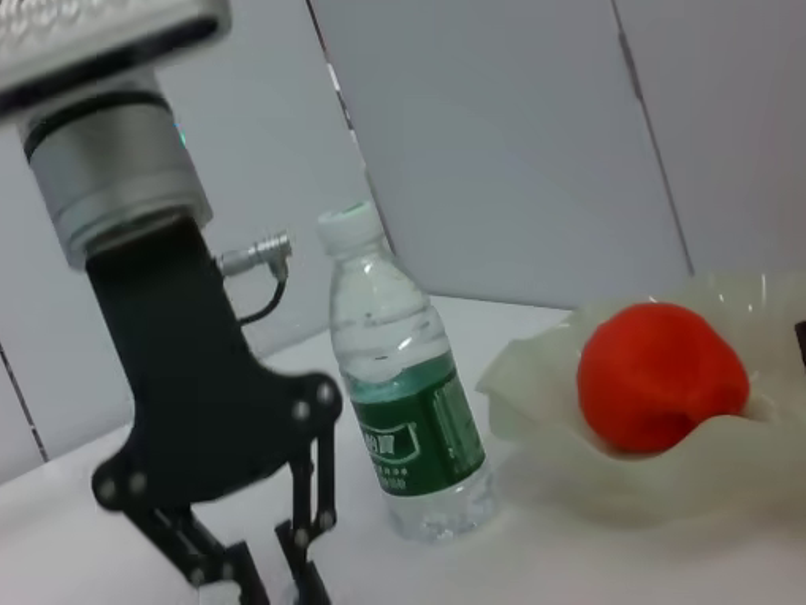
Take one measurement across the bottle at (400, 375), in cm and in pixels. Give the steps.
Real span ≈ 17.6 cm
Edge pixels: (346, 212), (453, 535)
Span in pixels = sqrt((453 - 346)^2 + (535 - 212)^2) = 340 px
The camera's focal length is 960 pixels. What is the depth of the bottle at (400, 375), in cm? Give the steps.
Distance = focal length * real span / span in pixels = 960 * 17.6 / 340 = 49.7 cm
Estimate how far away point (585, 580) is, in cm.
42.8
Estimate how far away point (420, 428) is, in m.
0.486
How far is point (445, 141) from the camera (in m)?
0.864
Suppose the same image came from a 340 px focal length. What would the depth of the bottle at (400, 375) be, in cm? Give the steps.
Distance = focal length * real span / span in pixels = 340 * 17.6 / 340 = 17.6 cm
